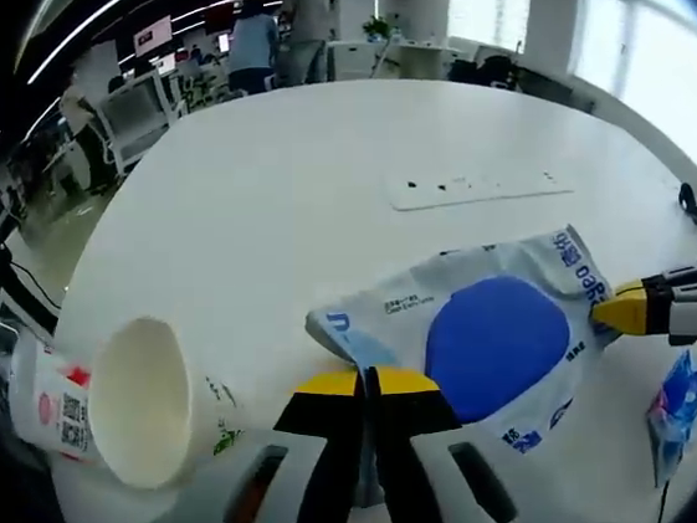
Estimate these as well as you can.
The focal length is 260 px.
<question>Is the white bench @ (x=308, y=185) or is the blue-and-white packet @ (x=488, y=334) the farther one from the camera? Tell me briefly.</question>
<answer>It's the white bench.</answer>
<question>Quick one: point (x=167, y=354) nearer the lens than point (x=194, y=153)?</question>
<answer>yes</answer>
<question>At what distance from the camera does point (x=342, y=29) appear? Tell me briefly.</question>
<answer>Its depth is about 355.2 cm.</answer>
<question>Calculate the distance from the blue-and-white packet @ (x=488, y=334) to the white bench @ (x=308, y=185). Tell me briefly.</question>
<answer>23.1 cm</answer>
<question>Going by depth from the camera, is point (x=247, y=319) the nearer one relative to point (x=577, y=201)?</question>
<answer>yes</answer>
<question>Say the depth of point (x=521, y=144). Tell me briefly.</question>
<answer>Maybe 36.0 cm.</answer>
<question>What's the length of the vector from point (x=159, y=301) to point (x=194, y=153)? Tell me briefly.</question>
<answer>~31.1 cm</answer>
